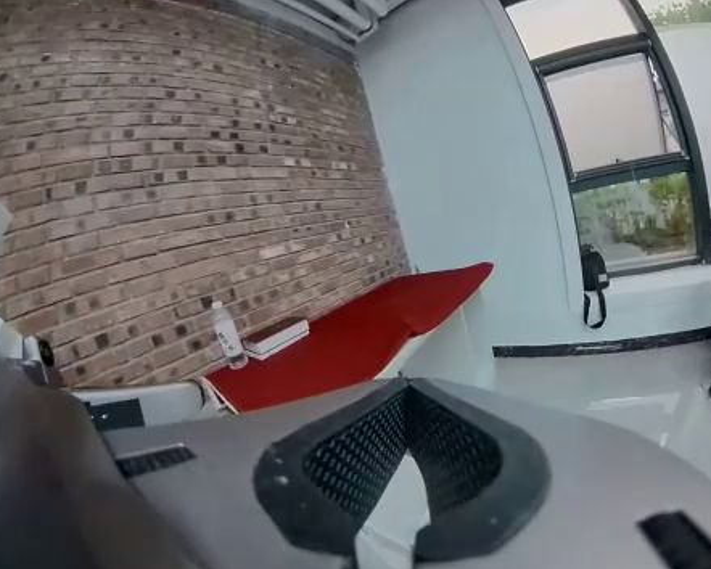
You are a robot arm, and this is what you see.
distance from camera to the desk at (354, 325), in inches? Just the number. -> 34.3
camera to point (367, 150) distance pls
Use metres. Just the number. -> 1.555
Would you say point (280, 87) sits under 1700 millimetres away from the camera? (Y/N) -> Y
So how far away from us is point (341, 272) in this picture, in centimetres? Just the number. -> 132.4
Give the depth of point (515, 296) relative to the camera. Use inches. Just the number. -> 51.7
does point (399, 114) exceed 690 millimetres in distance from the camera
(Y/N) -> Y
